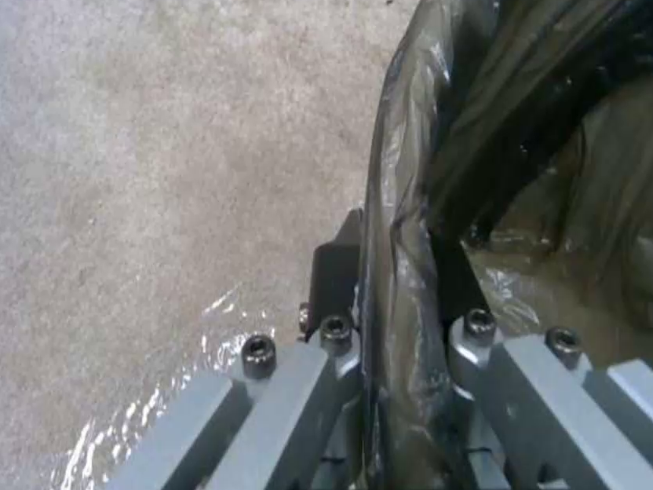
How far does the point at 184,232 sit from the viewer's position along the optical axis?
1.080ft

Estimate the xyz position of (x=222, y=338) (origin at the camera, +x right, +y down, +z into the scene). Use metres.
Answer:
(-0.083, 0.056, 0.312)

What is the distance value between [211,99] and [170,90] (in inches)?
1.48

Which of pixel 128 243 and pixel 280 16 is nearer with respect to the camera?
pixel 128 243

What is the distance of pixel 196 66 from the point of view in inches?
14.84

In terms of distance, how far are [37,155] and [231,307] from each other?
196 mm

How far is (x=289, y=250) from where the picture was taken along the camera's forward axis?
0.34m

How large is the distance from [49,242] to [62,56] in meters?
0.14

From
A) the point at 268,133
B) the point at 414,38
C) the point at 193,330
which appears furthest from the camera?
the point at 268,133

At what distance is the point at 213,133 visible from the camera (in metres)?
0.36

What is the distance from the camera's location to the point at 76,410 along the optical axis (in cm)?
28.6

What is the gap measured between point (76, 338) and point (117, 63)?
0.636ft

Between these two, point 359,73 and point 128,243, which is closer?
point 128,243

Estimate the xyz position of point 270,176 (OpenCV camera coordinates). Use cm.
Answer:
(-5.2, -4.7, 35.8)

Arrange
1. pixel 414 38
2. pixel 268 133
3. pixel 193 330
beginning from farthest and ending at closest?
1. pixel 268 133
2. pixel 193 330
3. pixel 414 38

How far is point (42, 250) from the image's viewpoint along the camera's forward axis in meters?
0.31

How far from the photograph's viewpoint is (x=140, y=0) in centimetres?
38.6

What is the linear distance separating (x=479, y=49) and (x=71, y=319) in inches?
12.44

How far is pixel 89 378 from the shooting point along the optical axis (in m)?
0.29

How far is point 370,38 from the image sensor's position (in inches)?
17.10

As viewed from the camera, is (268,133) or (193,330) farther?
(268,133)

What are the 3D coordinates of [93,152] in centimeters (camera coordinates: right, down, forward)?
(-20.3, -6.0, 33.7)

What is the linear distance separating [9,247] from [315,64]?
0.30 meters
